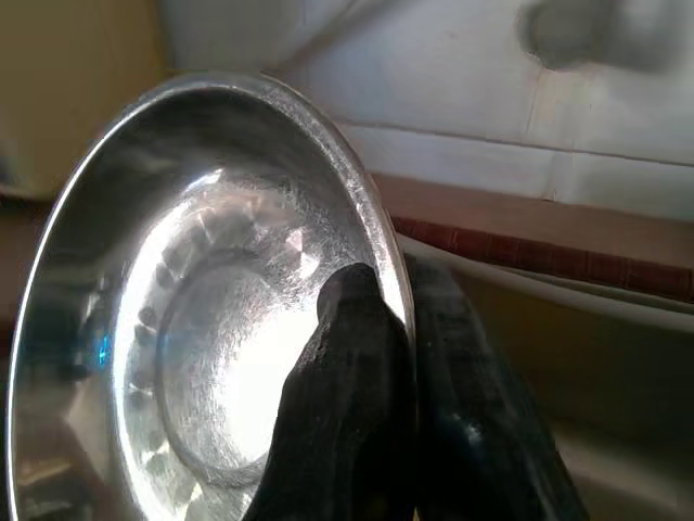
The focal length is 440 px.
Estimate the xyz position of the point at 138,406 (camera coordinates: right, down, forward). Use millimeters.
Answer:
(-79, 59, 164)

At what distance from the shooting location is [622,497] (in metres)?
0.27

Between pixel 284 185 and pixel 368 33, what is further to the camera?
pixel 368 33

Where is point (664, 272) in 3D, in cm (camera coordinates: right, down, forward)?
(18.2, 1.1, 24.1)

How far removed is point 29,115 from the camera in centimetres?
24.1

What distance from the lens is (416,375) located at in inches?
2.58

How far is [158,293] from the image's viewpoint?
168mm

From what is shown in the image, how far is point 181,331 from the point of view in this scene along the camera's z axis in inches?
6.20

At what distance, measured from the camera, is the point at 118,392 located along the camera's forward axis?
17.0cm

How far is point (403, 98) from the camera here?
314 millimetres

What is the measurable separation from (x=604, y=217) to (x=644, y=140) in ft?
0.18

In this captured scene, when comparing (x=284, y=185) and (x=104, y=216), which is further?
(x=104, y=216)

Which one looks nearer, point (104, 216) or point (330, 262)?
point (330, 262)

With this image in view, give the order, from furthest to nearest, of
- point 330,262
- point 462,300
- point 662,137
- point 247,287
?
point 662,137 > point 247,287 > point 330,262 > point 462,300

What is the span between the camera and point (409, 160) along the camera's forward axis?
0.34 m

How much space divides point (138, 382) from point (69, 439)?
33 millimetres

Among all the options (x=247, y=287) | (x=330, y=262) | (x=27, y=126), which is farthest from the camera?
(x=27, y=126)

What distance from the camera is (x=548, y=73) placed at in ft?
0.91

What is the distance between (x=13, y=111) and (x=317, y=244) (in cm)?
21.6

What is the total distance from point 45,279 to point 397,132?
0.25 m

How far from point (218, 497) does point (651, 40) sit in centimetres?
32.4

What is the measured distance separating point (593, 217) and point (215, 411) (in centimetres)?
28.1

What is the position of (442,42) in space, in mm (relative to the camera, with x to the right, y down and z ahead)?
(67, -143, 289)
